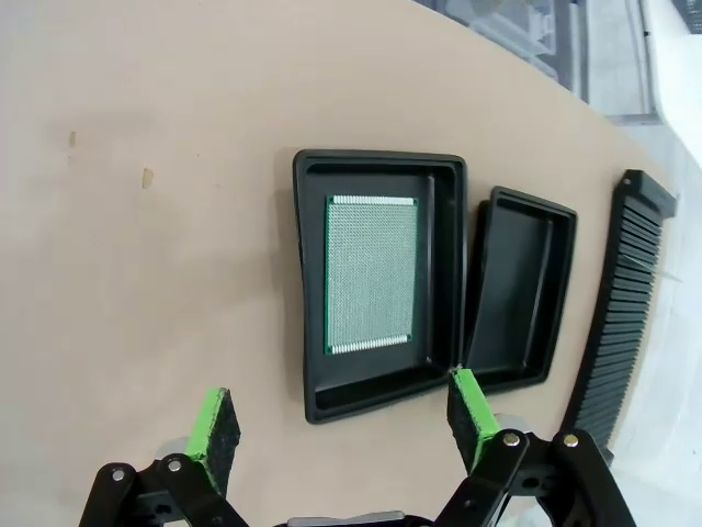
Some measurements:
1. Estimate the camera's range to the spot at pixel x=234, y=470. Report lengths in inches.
It's 10.9 in away.
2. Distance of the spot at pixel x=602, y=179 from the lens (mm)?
I'd say 437 mm.
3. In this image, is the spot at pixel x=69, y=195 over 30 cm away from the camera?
no
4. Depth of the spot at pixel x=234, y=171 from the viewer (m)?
The depth is 0.245 m.
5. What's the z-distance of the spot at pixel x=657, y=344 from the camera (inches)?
Roughly 49.8 in.
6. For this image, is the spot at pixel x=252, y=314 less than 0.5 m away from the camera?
yes
